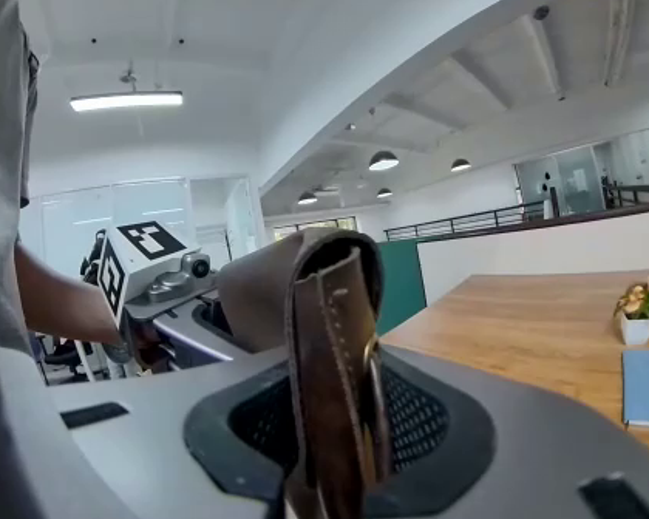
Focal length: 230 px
pixel (468, 152) camera depth: 5.22 metres.
estimated depth of pixel (224, 249): 4.52 metres.
depth at pixel (547, 374): 0.34 metres.
dist pixel (468, 152) to pixel (535, 254): 6.05 metres.
pixel (271, 25) depth (from camera): 1.90 metres.
closer one (pixel (535, 254), pixel (391, 176)): Pixel (535, 254).
d(pixel (271, 25), pixel (391, 176)): 5.76 metres.
camera-to-pixel (408, 115) distance: 4.26 metres.
